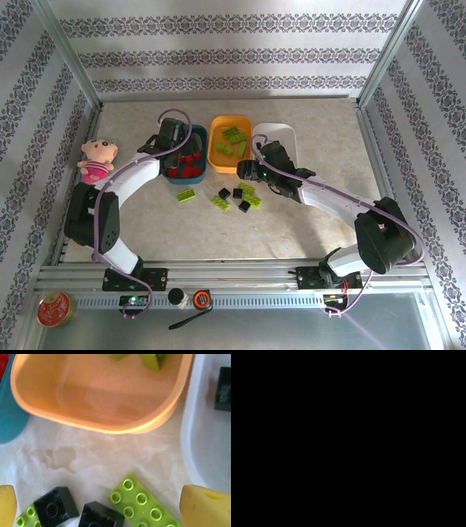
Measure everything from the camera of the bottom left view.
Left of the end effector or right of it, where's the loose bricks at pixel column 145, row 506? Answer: right
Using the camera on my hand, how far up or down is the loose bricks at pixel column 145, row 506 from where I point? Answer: Should be 3 inches down.
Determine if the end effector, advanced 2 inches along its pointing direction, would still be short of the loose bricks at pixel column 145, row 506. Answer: Yes
